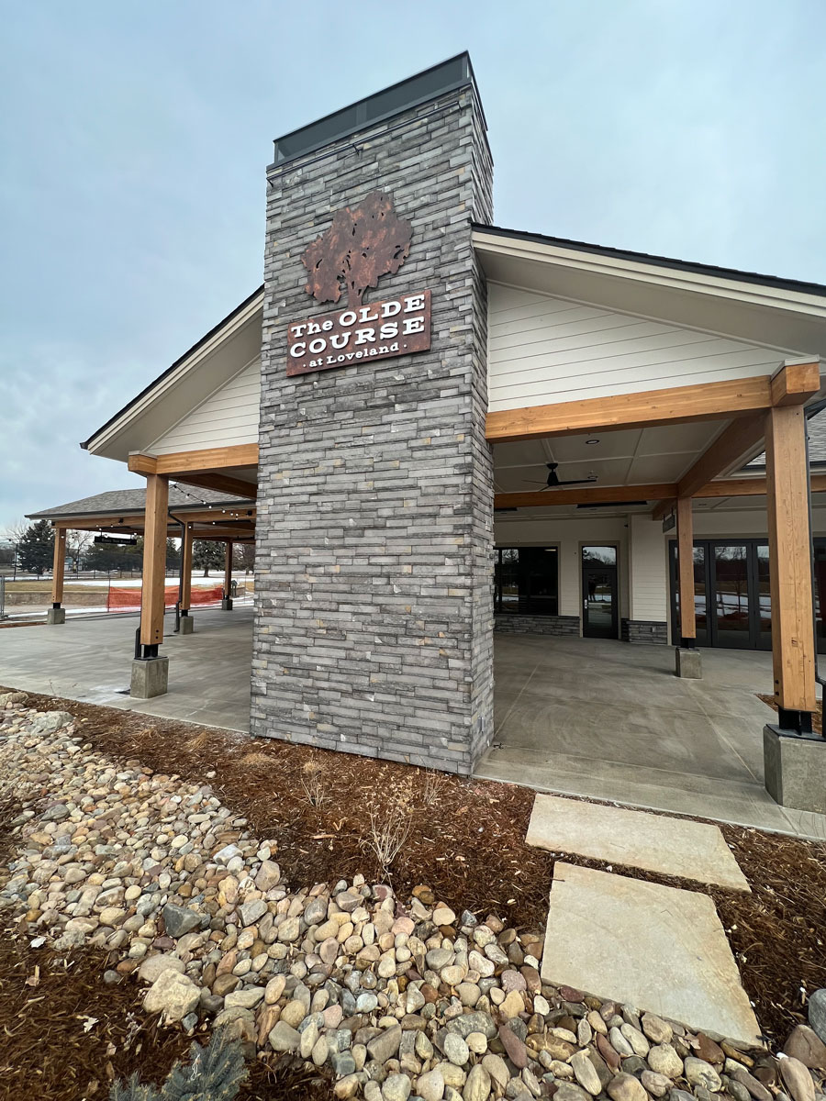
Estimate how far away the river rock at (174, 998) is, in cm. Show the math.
Edges: (187, 976), (164, 1020)
True size ≈ 20.8 cm
Size in the image = √((187 - 164)² + (1020 - 976)²) = 50 px
Focal length ≈ 450 px
Distance from the camera = focal length × true size / size in the image = 450 × 20.8 / 50 = 187.2 cm
